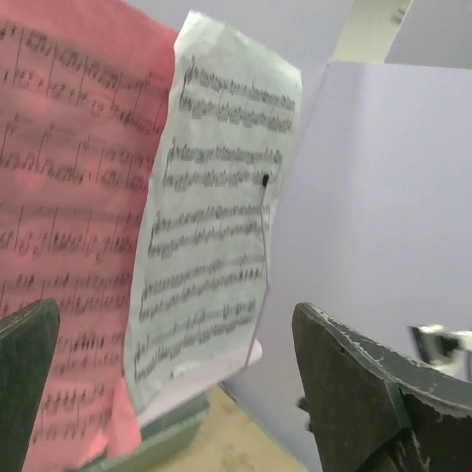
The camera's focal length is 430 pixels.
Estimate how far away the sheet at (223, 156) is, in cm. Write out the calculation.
True span ≈ 29.9 cm
Opposite edges: (182, 374), (246, 37)
Span in the image = √((246 - 182)² + (374 - 37)²) = 343 px
Depth = focal length × true span / span in the image = 430 × 29.9 / 343 = 37.5 cm
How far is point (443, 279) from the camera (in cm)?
80.8
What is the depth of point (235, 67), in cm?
32.2
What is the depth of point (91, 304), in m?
0.29
